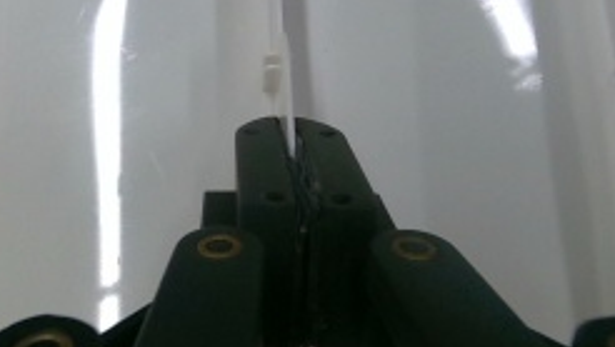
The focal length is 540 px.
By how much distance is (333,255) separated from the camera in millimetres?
89

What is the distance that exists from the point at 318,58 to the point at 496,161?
0.077m

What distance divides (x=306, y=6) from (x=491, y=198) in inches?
4.03

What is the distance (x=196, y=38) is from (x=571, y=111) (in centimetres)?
14.6

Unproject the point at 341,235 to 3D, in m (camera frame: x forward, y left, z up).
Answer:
(0.089, -0.005, -0.010)

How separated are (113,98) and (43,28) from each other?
0.044m

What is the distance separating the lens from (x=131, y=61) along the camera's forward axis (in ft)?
0.689

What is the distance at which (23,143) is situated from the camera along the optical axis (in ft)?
0.660

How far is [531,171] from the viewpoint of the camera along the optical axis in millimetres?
209

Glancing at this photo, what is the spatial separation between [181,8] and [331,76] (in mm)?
67

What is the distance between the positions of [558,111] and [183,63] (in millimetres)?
144

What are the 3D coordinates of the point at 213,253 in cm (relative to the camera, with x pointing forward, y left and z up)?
(7.9, 1.4, -1.2)

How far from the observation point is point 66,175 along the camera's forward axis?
20.0 centimetres

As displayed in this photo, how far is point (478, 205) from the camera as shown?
20.6 cm

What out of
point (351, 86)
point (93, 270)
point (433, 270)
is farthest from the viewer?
point (351, 86)

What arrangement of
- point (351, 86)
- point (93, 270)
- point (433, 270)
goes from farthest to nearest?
point (351, 86) > point (93, 270) > point (433, 270)

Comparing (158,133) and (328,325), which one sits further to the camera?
(158,133)

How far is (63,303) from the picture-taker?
0.189m

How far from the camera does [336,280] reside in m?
0.090

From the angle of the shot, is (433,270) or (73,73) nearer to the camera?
(433,270)

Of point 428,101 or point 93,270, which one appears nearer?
point 93,270

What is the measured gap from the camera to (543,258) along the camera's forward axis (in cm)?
20.3

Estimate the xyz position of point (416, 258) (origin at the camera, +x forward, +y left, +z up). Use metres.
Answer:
(0.082, -0.016, -0.012)
